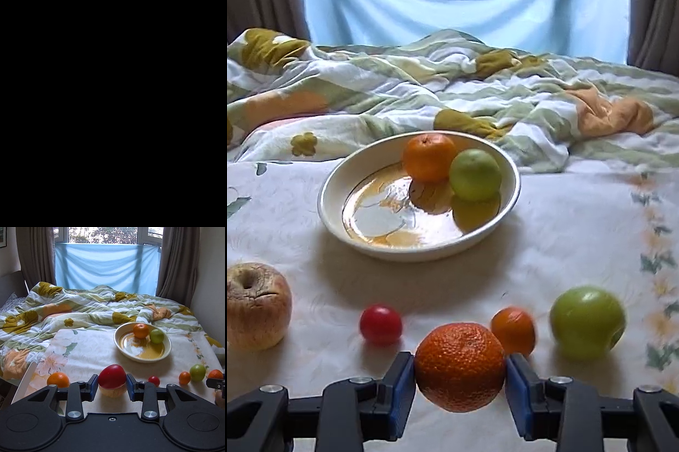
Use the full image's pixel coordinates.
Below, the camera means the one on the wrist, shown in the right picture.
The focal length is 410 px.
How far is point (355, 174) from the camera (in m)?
0.43
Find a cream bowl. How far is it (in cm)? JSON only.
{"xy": [419, 198], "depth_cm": 41.0}
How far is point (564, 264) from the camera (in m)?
0.34
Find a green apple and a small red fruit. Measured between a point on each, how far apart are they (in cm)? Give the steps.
Green apple: at (586, 322), depth ≈ 25.5 cm
Small red fruit: at (380, 322), depth ≈ 28.8 cm
Offset in the image plane ≈ 13.8 cm
Depth offset = 28.8 - 25.5 = 3.3 cm
Distance = sqrt(offset in the image plane^2 + depth offset^2) = sqrt(13.8^2 + 3.3^2) = 14.2 cm
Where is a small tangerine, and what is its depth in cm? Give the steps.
Position in the image: (513, 330)
Edges: (502, 309), (530, 353)
Size in the image = sqrt((530 - 502)^2 + (353 - 309)^2) = 52 px
Physical size ≈ 3.6 cm
Depth = focal length * physical size / size in the image = 410 * 3.6 / 52 = 28.4 cm
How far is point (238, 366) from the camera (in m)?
0.29
